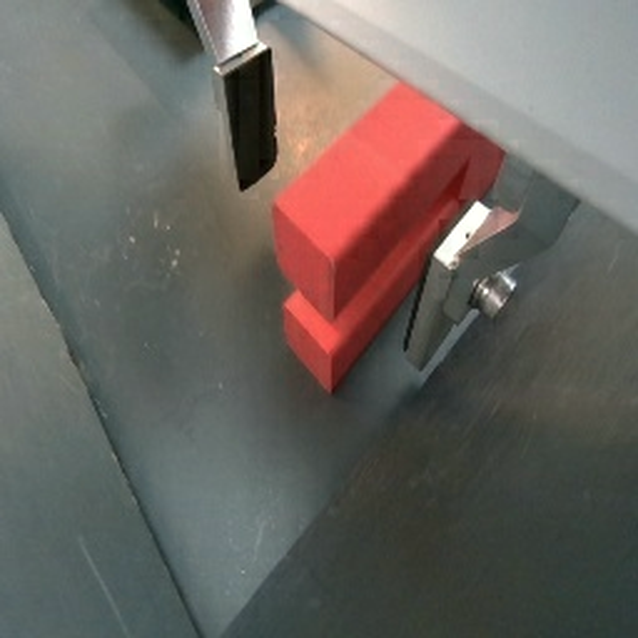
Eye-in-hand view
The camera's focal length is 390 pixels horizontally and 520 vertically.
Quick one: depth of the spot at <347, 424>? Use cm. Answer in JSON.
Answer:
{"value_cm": 14.6}
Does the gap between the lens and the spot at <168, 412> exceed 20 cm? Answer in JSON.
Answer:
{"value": false}
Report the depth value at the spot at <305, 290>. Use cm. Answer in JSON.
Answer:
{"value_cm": 12.1}
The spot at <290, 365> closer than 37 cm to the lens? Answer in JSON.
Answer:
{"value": true}
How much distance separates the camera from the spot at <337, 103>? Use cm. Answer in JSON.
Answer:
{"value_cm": 22.0}
